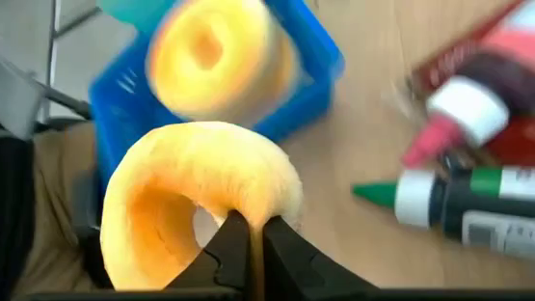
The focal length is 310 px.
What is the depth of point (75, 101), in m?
0.735
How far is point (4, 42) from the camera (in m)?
2.453
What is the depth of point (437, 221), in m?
0.140
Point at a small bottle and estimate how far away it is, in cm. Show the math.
Position in the image: (489, 92)
Endpoints: (457, 71), (508, 118)
Apparent size = √((508 − 457)² + (118 − 71)²) = 69 px
True size ≈ 2.7 cm
Distance = focal length × true size / apparent size = 310 × 2.7 / 69 = 12.1 cm
